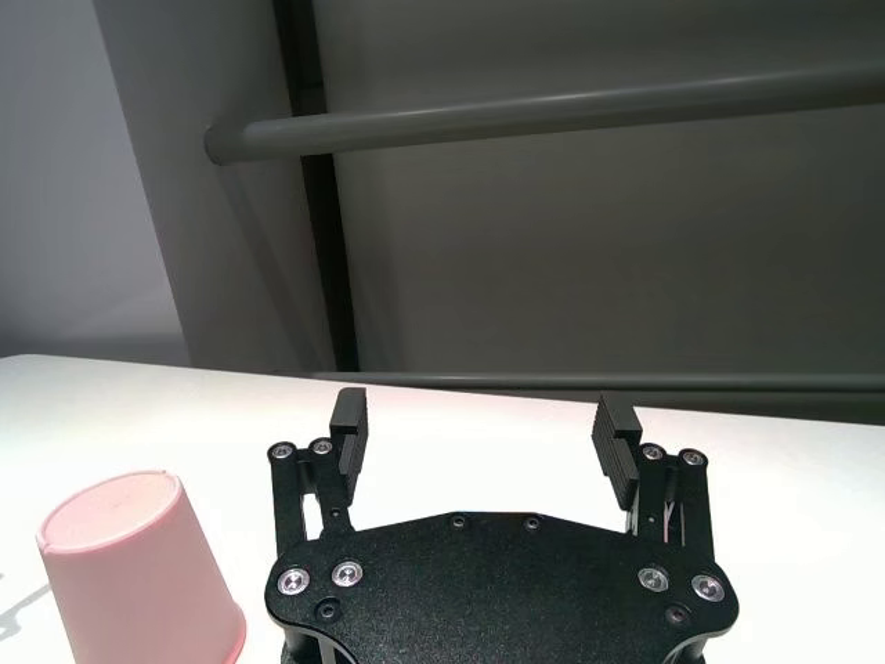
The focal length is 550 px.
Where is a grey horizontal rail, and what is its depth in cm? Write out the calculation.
Pixel: (859, 83)
Endpoints: (544, 95), (547, 131)
Size in pixels = √((547 - 544)² + (131 - 95)²) = 36 px
Actual size ≈ 3.7 cm
Depth = focal length × actual size / size in pixels = 550 × 3.7 / 36 = 56.5 cm
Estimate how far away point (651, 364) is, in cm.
88.8
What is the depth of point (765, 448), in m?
0.348
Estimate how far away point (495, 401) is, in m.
0.444
